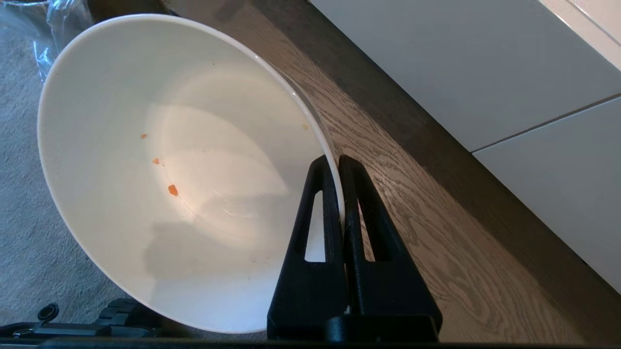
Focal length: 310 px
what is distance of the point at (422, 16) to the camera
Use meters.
About 0.413 m.
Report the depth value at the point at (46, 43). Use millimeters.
447 mm, roughly.
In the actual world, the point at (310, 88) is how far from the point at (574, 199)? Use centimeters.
It's about 51.8 cm.
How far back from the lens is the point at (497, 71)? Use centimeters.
It's 38.4 cm away.
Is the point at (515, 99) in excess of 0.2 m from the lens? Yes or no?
yes
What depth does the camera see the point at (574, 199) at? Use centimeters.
45.1 cm or so.
